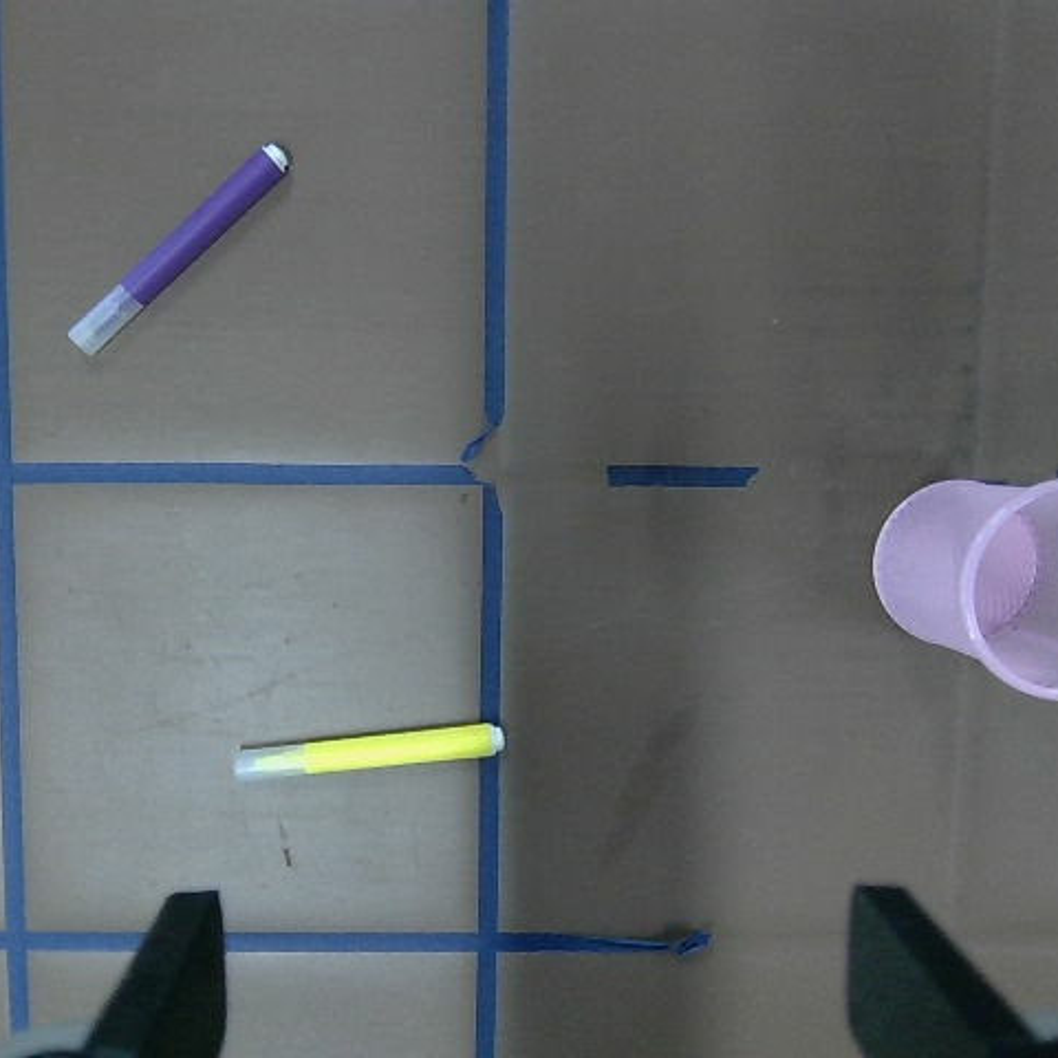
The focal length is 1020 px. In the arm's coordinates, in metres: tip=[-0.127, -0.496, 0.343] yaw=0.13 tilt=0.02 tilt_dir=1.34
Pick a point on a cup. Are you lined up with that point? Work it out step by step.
Cup: pixel (1037, 578)
Where the gripper would land: (482, 589)
Gap right in the image ≈ 0.271 m
Gap up in the image ≈ 0.002 m
Image right, in the arm's axes = (cos(yaw), sin(yaw)) = (cos(0.13), sin(0.13)) = (0.992, 0.130)
Image up, in the arm's axes = (-sin(yaw), cos(yaw)) = (-0.130, 0.992)
Move = gap right · image right + gap up · image up = 0.271 · (0.992, 0.130) + 0.002 · (-0.130, 0.992) = (0.269, 0.037) m
New position = tip + move = (-0.127, -0.496) + (0.269, 0.037) = (0.142, -0.459) m
Length of the move = √(0.269² + 0.037²) = 0.272 m
Lined up (within 0.02 m)? 0.272 ≥ 0.02, so no
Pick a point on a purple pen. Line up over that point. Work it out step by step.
Purple pen: pixel (267, 166)
Where the gripper would land: (482, 589)
Gap right in the image ≈ -0.099 m
Gap up in the image ≈ 0.202 m
Image right, in the arm's axes = (cos(yaw), sin(yaw)) = (cos(0.13), sin(0.13)) = (0.992, 0.130)
Image up, in the arm's axes = (-sin(yaw), cos(yaw)) = (-0.130, 0.992)
Move = gap right · image right + gap up · image up = -0.099 · (0.992, 0.130) + 0.202 · (-0.130, 0.992) = (-0.124, 0.188) m
New position = tip + move = (-0.127, -0.496) + (-0.124, 0.188) = (-0.251, -0.308) m
Length of the move = √((-0.124)² + 0.188²) = 0.225 m
Lined up to begin with (within 0.02 m)? 0.225 ≥ 0.02, so no
